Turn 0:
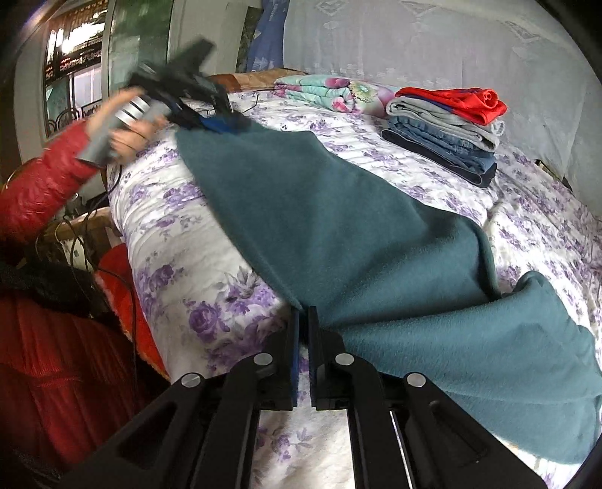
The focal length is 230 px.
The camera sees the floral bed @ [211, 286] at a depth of 5 in.
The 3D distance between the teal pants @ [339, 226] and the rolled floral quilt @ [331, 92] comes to 24 in.
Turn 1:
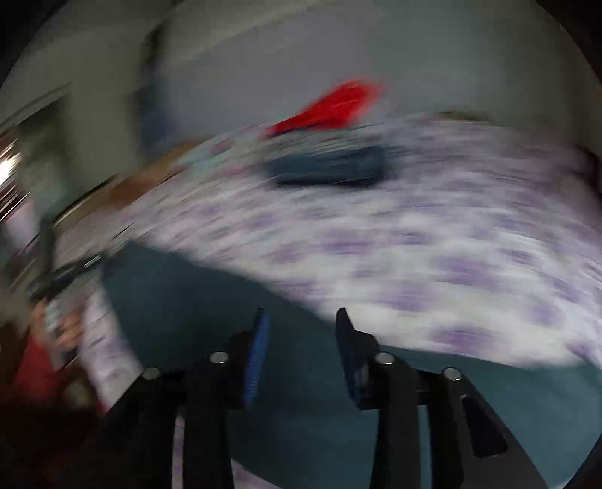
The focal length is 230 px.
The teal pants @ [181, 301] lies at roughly 10 in from the camera.
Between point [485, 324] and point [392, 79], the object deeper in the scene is point [392, 79].
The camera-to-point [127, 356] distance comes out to 7 in.
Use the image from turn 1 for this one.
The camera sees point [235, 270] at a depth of 11 in.
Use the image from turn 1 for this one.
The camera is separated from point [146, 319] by 9 in.
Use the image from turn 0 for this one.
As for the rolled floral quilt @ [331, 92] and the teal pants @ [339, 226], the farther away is the rolled floral quilt.
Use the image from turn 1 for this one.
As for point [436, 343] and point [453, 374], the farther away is point [436, 343].
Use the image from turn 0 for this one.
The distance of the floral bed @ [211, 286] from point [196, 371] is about 2 in.
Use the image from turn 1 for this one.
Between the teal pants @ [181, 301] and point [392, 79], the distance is 33 in.
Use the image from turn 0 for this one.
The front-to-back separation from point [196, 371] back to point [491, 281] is 2 in.
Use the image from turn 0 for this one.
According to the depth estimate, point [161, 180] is 8 in from the camera.
